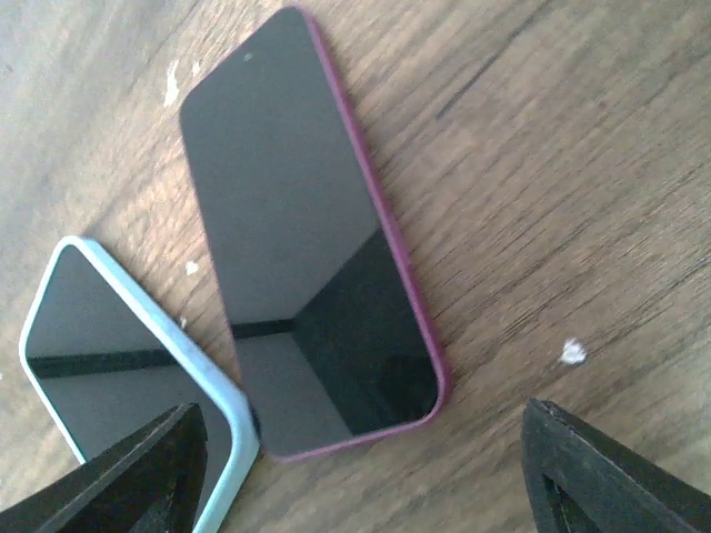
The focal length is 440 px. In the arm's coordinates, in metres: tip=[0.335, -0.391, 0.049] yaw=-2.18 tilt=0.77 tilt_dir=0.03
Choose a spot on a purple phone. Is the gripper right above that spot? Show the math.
Purple phone: at (339, 350)
Going straight down, the gripper lands at: (414, 410)
Error right in the image ≈ -0.024 m
Error up in the image ≈ 0.016 m
Image right, in the arm's axes = (cos(yaw), sin(yaw)) = (cos(-2.18), sin(-2.18)) = (-0.572, -0.820)
Image up, in the arm's axes = (-sin(yaw), cos(yaw)) = (0.820, -0.572)
Move = error right × image right + error up × image up = -0.024 × (-0.572, -0.820) + 0.016 × (0.820, -0.572) = (0.027, 0.011) m
Target = tip + move = (0.335, -0.391) + (0.027, 0.011) = (0.362, -0.380) m
Distance to move = √(0.027² + 0.011²) = 0.029 m
Lined up (within 0.02 m)? 0.029 ≥ 0.02, so no
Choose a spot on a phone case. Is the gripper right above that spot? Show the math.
Phone case: at (203, 371)
Going straight down, the gripper lands at: (414, 410)
Error right in the image ≈ -0.080 m
Error up in the image ≈ 0.009 m
Image right, in the arm's axes = (cos(yaw), sin(yaw)) = (cos(-2.18), sin(-2.18)) = (-0.572, -0.820)
Image up, in the arm's axes = (-sin(yaw), cos(yaw)) = (0.820, -0.572)
Move = error right × image right + error up × image up = -0.080 × (-0.572, -0.820) + 0.009 × (0.820, -0.572) = (0.053, 0.060) m
Target = tip + move = (0.335, -0.391) + (0.053, 0.060) = (0.388, -0.331) m
Distance to move = √(0.053² + 0.060²) = 0.080 m
Lined up (within 0.02 m)? 0.080 ≥ 0.02, so no
